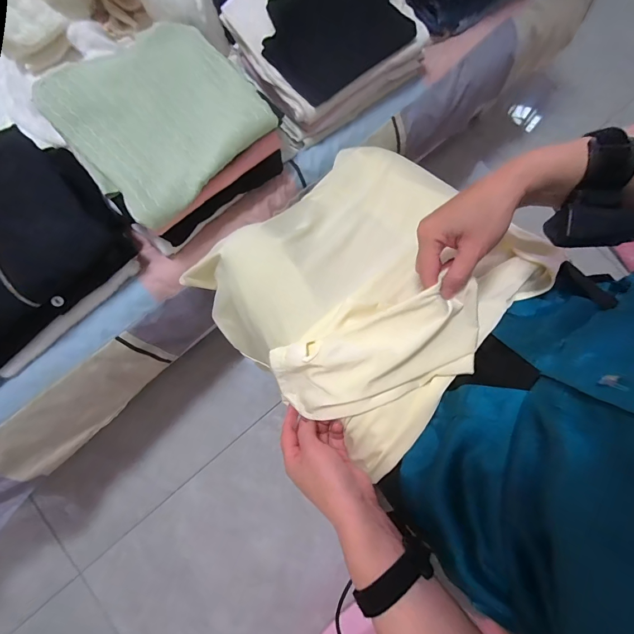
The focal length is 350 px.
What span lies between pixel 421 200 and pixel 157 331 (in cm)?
46.9

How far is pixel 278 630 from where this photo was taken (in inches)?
32.17

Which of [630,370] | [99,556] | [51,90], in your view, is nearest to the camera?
[630,370]

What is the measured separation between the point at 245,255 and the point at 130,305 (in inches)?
10.03

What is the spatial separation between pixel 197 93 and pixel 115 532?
97.4cm

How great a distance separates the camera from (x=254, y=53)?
0.564 metres

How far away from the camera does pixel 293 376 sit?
1.246 feet

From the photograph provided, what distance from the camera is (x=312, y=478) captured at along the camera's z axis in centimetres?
33.6

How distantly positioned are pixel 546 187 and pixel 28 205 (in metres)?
0.605

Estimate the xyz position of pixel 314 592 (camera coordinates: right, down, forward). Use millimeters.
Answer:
(-6, 658, 833)

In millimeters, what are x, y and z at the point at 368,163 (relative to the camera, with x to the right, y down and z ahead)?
(75, -224, 511)

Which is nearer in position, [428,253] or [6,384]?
[428,253]

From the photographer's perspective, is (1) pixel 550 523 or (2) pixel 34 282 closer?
(1) pixel 550 523

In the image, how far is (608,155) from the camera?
282mm

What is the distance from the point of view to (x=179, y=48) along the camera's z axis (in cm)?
50.4

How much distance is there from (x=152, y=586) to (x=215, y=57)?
43.26 inches

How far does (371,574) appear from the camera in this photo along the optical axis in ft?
0.945

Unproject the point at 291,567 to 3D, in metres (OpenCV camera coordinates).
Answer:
(-0.062, 0.600, 0.837)

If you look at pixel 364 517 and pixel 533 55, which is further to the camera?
pixel 533 55

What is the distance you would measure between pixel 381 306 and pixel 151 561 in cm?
88.7

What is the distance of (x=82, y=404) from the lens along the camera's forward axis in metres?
0.590

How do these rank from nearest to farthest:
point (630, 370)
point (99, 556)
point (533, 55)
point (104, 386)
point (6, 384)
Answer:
point (630, 370)
point (6, 384)
point (104, 386)
point (533, 55)
point (99, 556)

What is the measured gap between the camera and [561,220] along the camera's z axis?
30.0 cm
